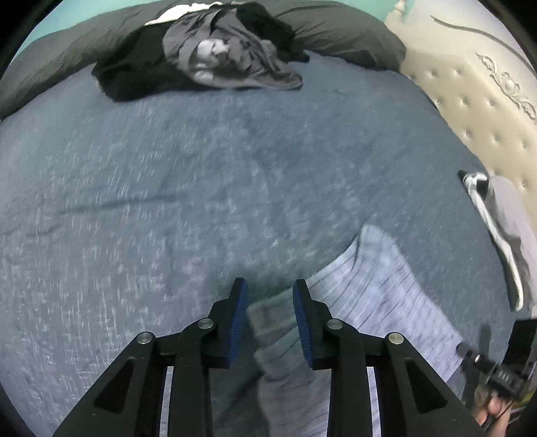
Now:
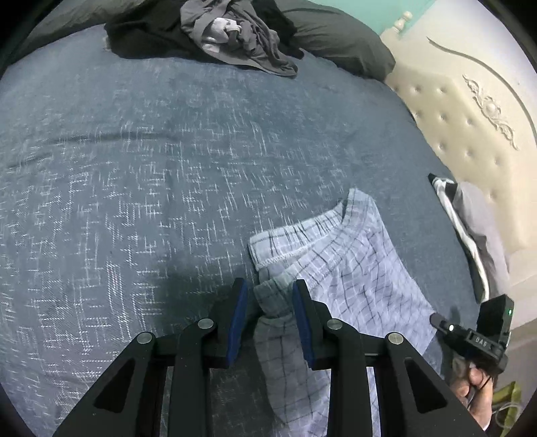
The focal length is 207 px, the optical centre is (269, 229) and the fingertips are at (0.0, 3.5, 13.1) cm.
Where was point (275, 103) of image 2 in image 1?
[278, 127]
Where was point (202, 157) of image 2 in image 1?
[200, 216]
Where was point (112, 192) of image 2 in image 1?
[120, 266]
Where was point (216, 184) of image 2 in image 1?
[216, 247]
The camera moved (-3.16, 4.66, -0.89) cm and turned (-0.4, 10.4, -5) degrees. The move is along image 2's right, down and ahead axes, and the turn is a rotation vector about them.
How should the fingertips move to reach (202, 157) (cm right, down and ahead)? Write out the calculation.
In image 1: (200, 216)
Lens distortion: too large to triangulate
Depth ≈ 17.3 cm
Right of the camera ≈ -6.1 cm
Down from the camera ≈ -6.5 cm
Offset = (right, down, depth) − fingertips = (-6.1, -6.5, 17.3) − (0.0, 3.5, 13.1) = (-6.1, -10.0, 4.2) cm
Between the fingers? no
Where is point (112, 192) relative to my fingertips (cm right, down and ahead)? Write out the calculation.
In image 1: (120, 266)
Lens distortion: too large to triangulate
Depth ≈ 12.4 cm
Right of the camera ≈ -12.1 cm
Down from the camera ≈ -2.8 cm
Offset = (right, down, depth) − fingertips = (-12.1, -2.8, 12.4) − (0.0, 3.5, 13.1) = (-12.1, -6.3, -0.7) cm
Between the fingers? no
